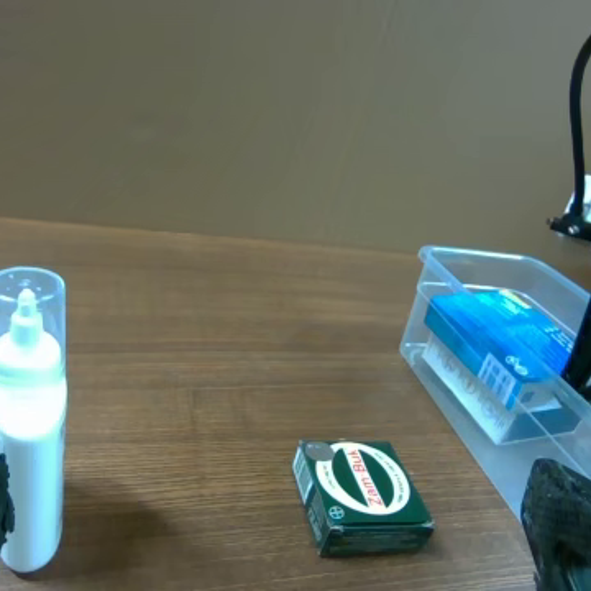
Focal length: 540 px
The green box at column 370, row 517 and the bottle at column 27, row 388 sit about 187 millimeters from each other.
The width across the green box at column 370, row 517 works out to 65 millimeters.
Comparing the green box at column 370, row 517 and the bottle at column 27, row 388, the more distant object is the green box.
